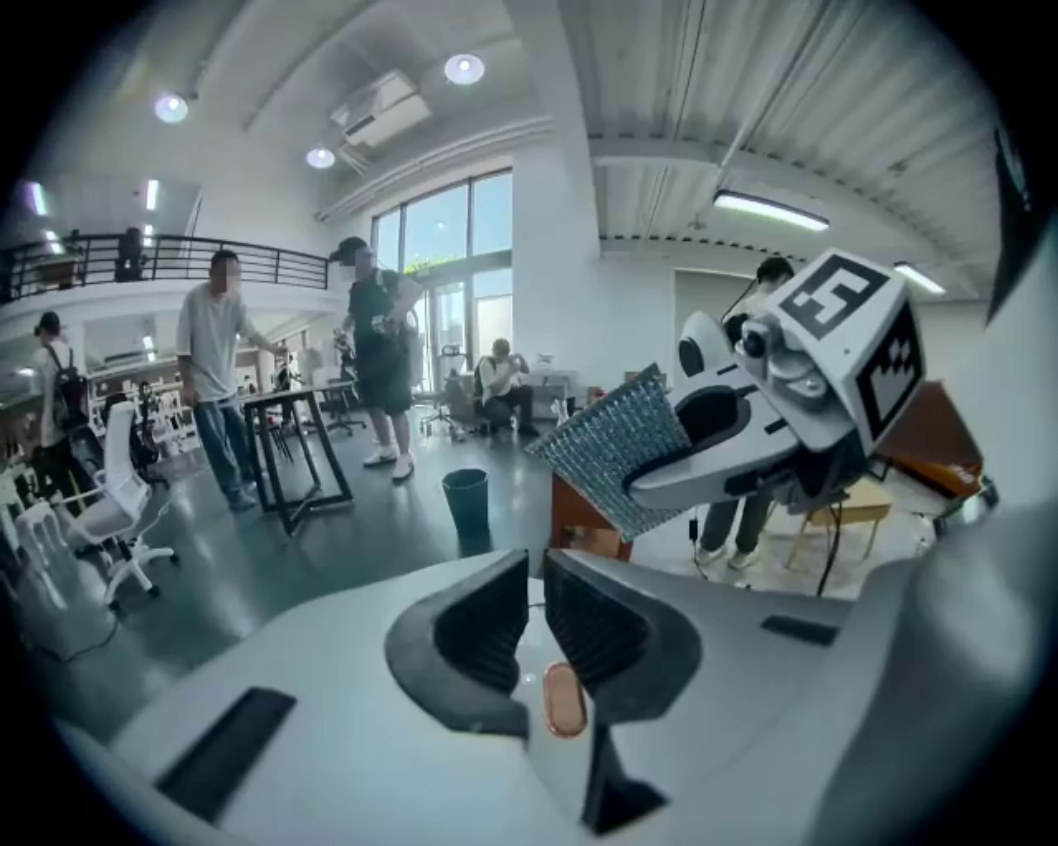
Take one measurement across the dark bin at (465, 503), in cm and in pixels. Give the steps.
Actual size ≈ 35.0 cm
Opposite edges: (464, 470), (464, 534)
Apparent size = 534 − 470 = 64 px
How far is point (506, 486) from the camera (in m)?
1.86
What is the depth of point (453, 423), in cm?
351.9
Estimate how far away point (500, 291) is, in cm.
417.2
